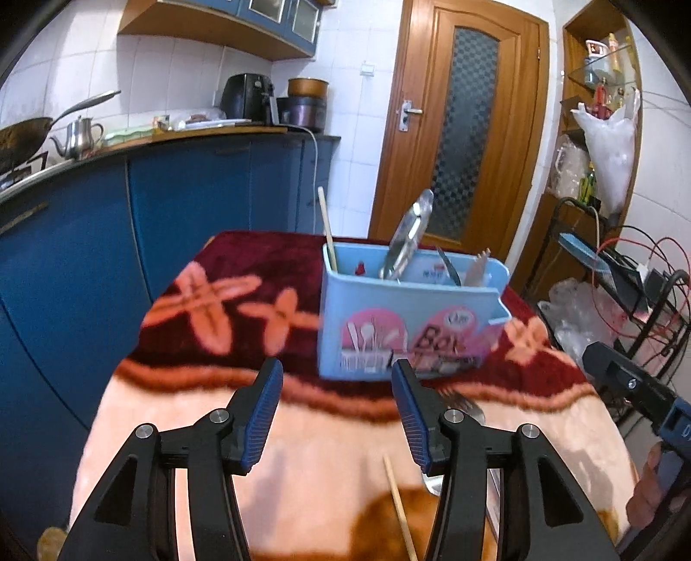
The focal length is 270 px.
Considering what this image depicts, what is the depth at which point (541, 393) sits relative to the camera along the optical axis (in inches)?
9.05

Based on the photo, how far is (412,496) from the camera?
0.15m

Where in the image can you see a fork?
(464, 406)

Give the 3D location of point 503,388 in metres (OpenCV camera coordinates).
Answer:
(0.176, 0.101, 0.236)

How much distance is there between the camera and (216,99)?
0.98 meters

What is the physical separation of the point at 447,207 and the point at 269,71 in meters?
1.42

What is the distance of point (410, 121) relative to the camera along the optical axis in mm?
1122

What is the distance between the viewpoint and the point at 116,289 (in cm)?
47.0

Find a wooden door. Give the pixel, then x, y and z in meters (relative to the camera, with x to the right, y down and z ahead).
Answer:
(467, 125), at (0.661, -0.882, 1.065)

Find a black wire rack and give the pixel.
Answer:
(626, 276)

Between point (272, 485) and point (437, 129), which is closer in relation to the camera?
point (272, 485)

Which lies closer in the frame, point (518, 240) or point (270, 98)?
point (270, 98)

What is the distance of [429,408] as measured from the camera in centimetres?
8.1

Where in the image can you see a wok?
[22,138]

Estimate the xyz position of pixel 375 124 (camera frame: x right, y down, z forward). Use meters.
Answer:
(0.197, -0.957, 1.268)

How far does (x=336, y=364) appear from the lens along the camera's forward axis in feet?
0.76

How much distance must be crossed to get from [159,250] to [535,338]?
0.83 metres

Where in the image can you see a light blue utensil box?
(410, 319)

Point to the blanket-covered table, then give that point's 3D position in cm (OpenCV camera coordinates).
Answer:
(182,414), at (-12.9, 9.8, 17.4)

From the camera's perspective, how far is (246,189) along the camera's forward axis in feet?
2.77

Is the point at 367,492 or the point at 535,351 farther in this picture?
the point at 535,351

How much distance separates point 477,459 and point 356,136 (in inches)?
63.08

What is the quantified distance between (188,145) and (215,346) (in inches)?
22.99
